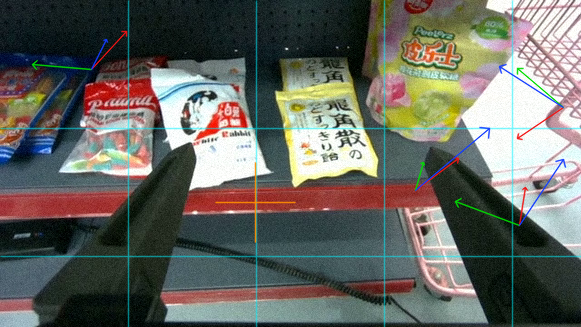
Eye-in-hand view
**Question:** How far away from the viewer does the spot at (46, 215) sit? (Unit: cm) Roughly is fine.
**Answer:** 42

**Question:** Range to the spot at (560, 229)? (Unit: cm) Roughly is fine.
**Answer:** 84

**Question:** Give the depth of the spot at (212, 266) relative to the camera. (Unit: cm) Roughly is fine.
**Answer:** 70

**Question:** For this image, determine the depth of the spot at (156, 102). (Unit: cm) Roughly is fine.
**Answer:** 46

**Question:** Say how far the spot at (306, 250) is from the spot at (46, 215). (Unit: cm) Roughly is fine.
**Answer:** 50

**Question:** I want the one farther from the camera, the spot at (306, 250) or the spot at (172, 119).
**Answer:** spot at (306, 250)

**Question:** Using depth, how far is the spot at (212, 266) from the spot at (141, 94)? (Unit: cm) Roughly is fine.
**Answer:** 42

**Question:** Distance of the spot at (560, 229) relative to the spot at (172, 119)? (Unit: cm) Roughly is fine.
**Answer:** 105

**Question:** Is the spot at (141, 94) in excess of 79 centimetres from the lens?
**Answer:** No.

